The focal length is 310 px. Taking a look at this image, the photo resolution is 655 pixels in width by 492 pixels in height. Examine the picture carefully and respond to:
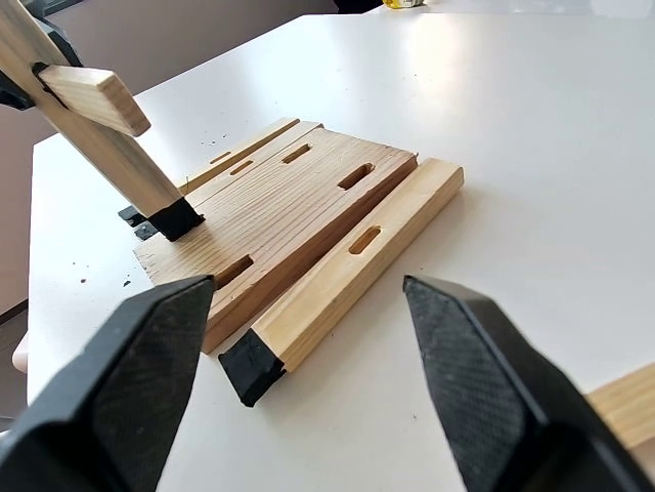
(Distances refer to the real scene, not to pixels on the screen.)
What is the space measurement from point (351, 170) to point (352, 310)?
12.6 cm

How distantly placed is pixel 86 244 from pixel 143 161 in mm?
175

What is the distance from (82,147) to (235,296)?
147 millimetres

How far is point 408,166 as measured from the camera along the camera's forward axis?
0.249 m

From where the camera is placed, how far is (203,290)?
0.302 feet

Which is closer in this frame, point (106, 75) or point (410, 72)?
point (106, 75)

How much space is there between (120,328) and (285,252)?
0.489 feet

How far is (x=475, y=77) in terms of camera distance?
14.53 inches

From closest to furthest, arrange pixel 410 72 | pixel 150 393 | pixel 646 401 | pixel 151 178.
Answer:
1. pixel 150 393
2. pixel 646 401
3. pixel 151 178
4. pixel 410 72

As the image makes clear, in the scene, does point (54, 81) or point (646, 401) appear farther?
point (54, 81)

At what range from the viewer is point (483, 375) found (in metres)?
0.061

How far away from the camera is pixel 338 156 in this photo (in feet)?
0.921

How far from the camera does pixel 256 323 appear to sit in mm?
181

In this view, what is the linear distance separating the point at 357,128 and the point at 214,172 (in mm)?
171

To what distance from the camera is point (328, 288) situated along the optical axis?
0.185 m

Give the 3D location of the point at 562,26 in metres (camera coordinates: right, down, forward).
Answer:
(0.313, -0.309, 0.398)

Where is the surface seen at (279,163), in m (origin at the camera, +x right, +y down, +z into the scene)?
(-0.041, -0.097, 0.301)

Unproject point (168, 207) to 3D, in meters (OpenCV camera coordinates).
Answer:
(-0.121, -0.044, 0.245)

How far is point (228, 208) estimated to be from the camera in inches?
10.66

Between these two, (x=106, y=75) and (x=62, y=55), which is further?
(x=62, y=55)

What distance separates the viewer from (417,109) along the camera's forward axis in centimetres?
35.6

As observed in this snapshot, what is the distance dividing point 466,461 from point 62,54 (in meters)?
0.293

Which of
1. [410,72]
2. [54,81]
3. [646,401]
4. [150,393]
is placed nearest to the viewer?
[150,393]
